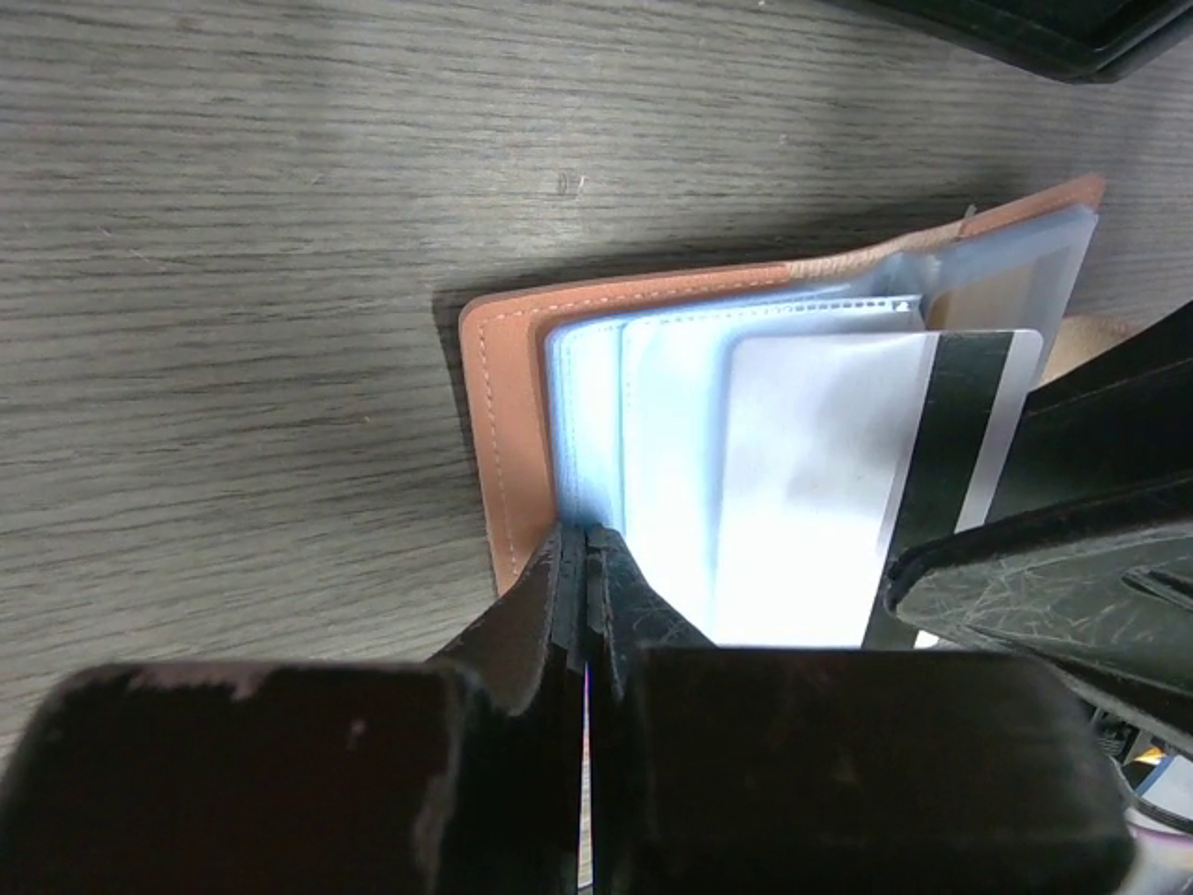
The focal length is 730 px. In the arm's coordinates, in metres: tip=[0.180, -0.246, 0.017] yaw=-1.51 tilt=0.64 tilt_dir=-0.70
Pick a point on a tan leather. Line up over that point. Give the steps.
Tan leather: pixel (504, 327)
Where the gripper would land: (567, 526)
Offset right in the image ≈ -0.014 m
Offset up in the image ≈ 0.045 m
Image right, in the arm's axes = (cos(yaw), sin(yaw)) = (cos(-1.51), sin(-1.51)) = (0.061, -0.998)
Image up, in the arm's axes = (-sin(yaw), cos(yaw)) = (0.998, 0.061)
Move = offset right · image right + offset up · image up = -0.014 · (0.061, -0.998) + 0.045 · (0.998, 0.061) = (0.044, 0.017) m
Goal = tip + move = (0.180, -0.246) + (0.044, 0.017) = (0.224, -0.229) m
Distance to move = √(0.044² + 0.017²) = 0.047 m
Lined up before the move (within 0.02 m)? 0.047 ≥ 0.02, so no
